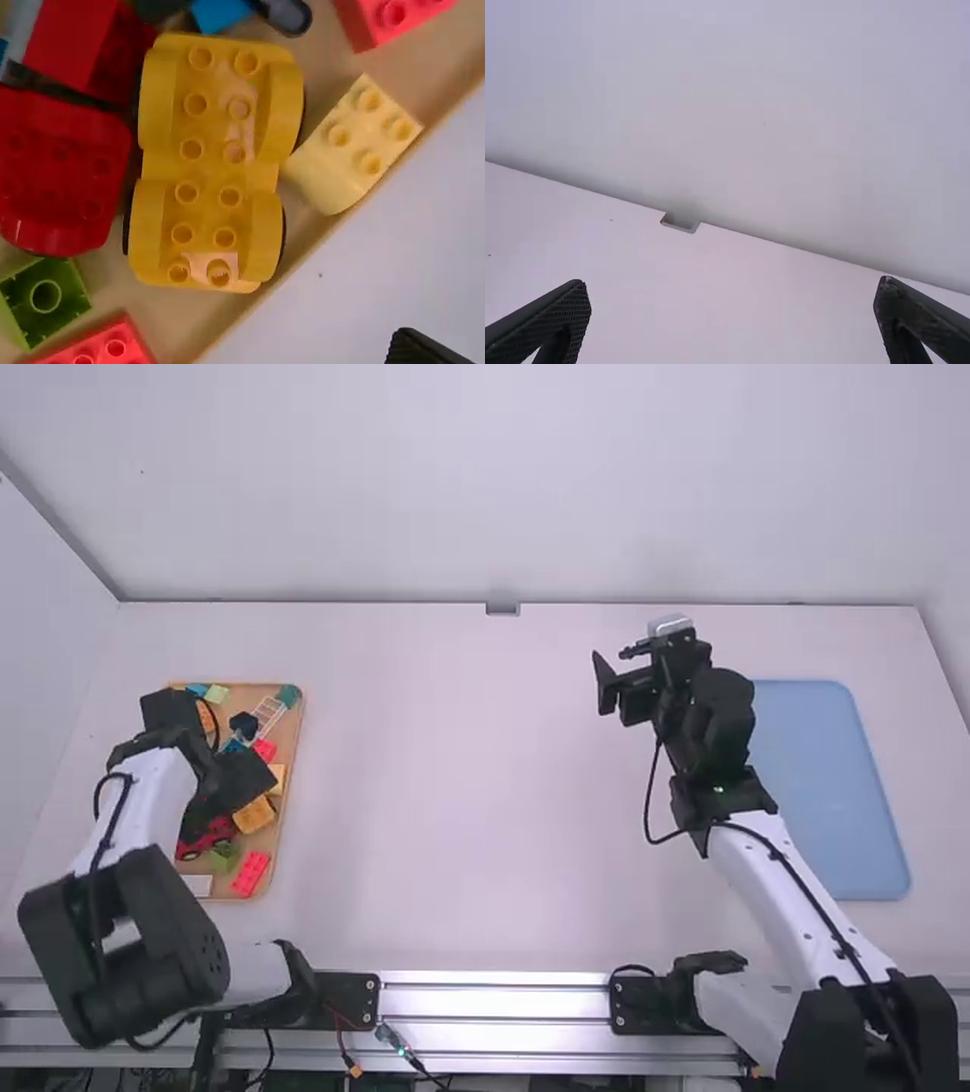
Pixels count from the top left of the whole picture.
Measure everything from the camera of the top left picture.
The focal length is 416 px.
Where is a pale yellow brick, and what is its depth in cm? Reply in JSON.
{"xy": [358, 148], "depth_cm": 15.3}
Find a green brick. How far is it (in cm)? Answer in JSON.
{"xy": [37, 300], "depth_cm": 17.1}
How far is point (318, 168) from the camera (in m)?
0.157
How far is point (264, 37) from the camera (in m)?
0.164
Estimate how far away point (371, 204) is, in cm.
18.2
